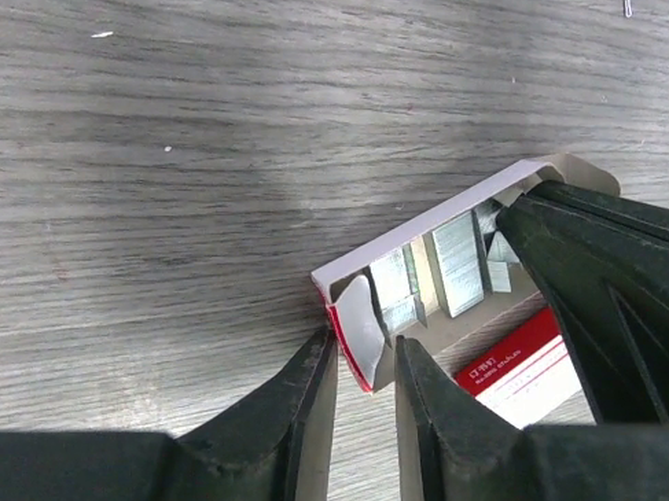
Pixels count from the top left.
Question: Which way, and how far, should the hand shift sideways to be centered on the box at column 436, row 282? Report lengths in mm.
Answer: About 21 mm right, I think.

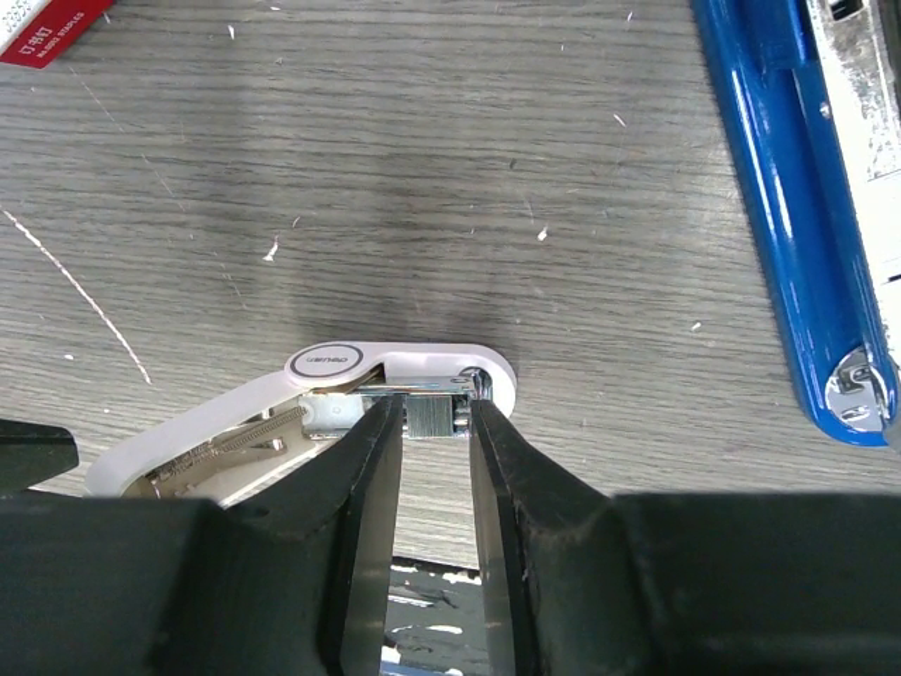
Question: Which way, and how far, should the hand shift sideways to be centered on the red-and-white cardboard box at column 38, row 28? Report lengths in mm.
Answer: About 97 mm left, I think.

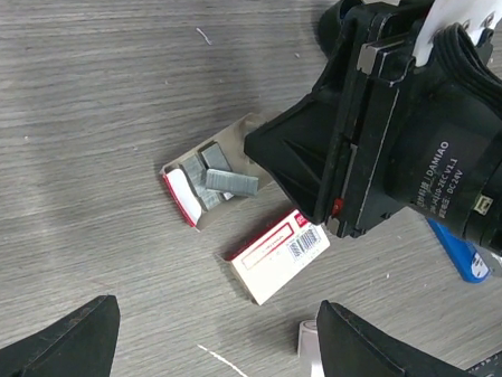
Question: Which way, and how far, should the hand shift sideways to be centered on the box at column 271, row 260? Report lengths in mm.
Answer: About 34 mm right, I think.

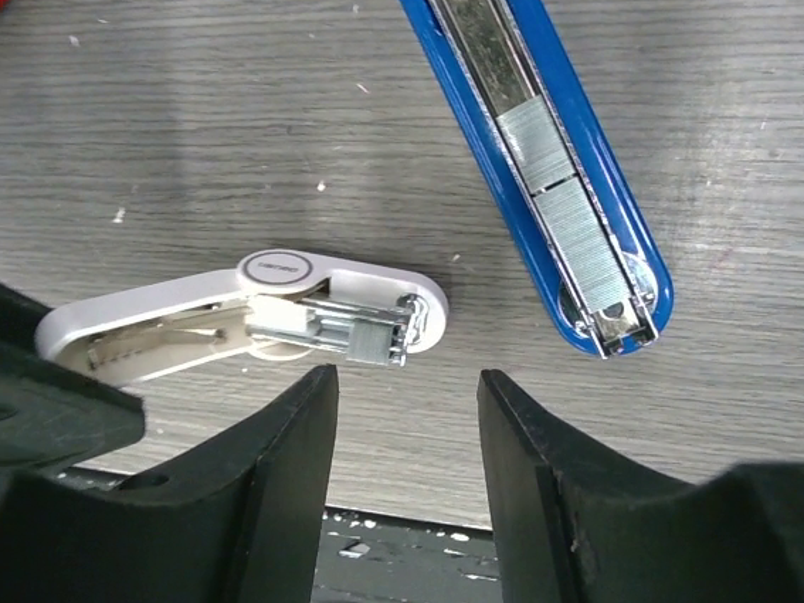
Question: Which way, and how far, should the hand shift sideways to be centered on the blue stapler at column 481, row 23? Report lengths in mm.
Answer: About 18 mm right, I think.

